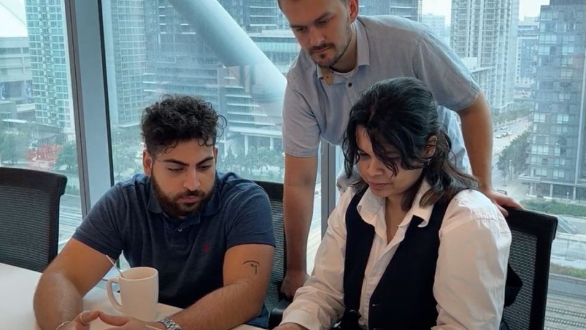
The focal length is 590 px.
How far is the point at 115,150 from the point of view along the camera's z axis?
331cm

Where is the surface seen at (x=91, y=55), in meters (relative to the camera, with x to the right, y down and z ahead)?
(-1.06, -0.57, 3.12)

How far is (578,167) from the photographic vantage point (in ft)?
6.74

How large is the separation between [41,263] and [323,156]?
114cm

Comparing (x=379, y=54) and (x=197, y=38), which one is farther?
(x=197, y=38)

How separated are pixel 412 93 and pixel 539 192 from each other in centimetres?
105

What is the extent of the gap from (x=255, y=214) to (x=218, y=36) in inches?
52.3

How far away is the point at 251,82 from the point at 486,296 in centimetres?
168

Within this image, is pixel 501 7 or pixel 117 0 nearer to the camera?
pixel 501 7

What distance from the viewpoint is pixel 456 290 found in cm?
129

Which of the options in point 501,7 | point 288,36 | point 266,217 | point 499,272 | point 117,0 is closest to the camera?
point 499,272

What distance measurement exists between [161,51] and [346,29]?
148cm

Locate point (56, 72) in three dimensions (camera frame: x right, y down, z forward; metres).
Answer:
(-1.30, -0.51, 3.25)

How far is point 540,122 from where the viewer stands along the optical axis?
2.10 m

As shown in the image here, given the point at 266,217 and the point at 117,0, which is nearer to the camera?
the point at 266,217

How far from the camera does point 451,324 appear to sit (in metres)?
1.29

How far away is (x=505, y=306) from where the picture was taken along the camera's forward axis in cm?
145

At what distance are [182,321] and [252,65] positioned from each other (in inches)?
60.4

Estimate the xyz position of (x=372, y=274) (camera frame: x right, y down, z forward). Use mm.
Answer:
(193, 267, 1439)

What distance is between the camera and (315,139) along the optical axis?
6.41 ft

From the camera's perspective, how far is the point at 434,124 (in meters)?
1.38

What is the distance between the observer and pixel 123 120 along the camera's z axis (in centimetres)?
327

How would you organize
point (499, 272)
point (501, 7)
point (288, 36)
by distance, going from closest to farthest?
point (499, 272)
point (501, 7)
point (288, 36)
